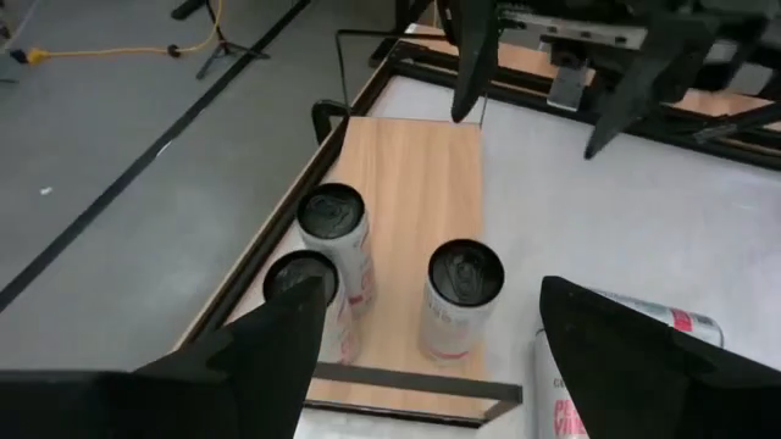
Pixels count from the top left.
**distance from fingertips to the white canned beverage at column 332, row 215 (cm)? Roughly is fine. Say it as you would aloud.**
Twenty-one centimetres.

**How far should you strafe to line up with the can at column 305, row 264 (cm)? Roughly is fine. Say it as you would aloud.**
Eight centimetres left.

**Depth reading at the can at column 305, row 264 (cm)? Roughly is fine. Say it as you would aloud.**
Twenty-nine centimetres.

